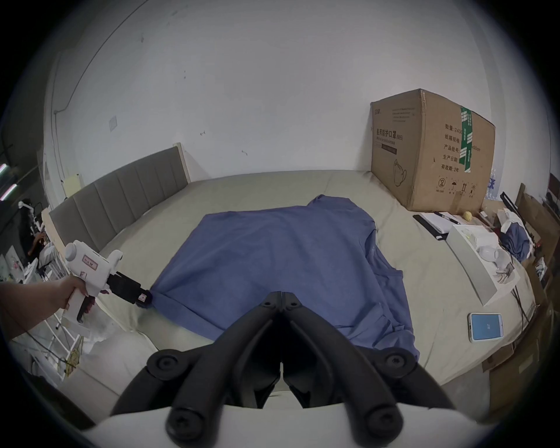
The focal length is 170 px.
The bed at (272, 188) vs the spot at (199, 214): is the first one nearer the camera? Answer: Nope
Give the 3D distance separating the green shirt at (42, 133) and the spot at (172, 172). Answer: The camera can't see the green shirt from here.
